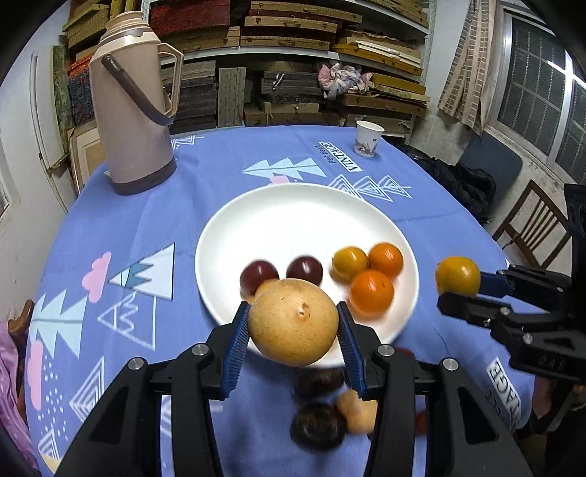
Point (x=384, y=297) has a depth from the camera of 202 mm.
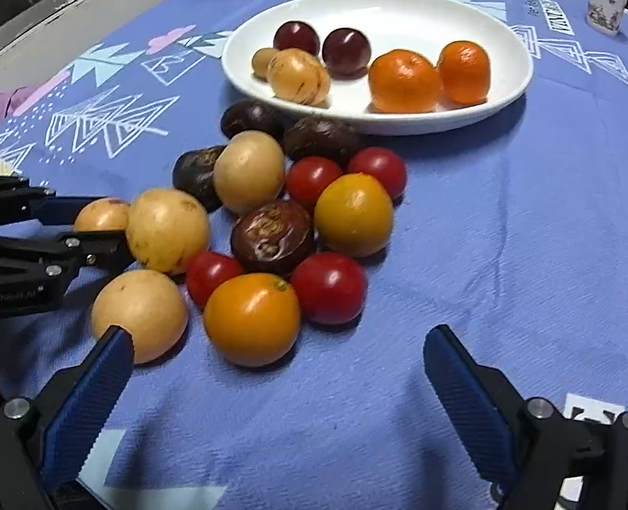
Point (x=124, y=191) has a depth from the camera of 234 mm.
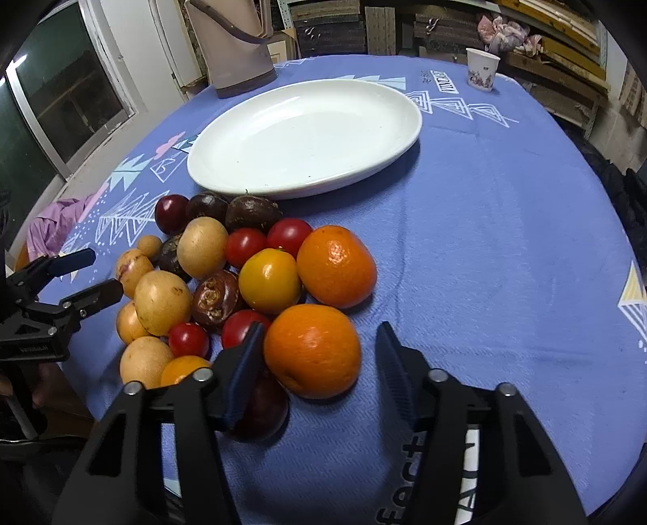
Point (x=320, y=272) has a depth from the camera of 128 mm.
